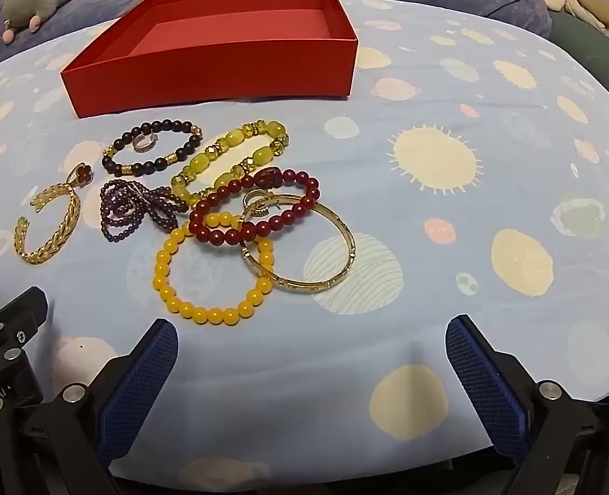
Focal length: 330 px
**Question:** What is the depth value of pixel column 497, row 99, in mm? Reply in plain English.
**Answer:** Pixel column 497, row 99 is at a depth of 261mm.

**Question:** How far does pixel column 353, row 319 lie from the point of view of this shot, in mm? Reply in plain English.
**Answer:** The depth of pixel column 353, row 319 is 149mm.

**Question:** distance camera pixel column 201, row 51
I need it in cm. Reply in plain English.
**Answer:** The estimated depth of pixel column 201, row 51 from the camera is 19.8cm.

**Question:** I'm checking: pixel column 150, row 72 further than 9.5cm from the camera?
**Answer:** Yes.

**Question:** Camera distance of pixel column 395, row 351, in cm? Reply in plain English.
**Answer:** From where the picture was taken, pixel column 395, row 351 is about 14.0cm away.

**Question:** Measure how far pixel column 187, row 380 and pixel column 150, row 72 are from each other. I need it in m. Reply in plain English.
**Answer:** The distance from pixel column 187, row 380 to pixel column 150, row 72 is 0.213m.

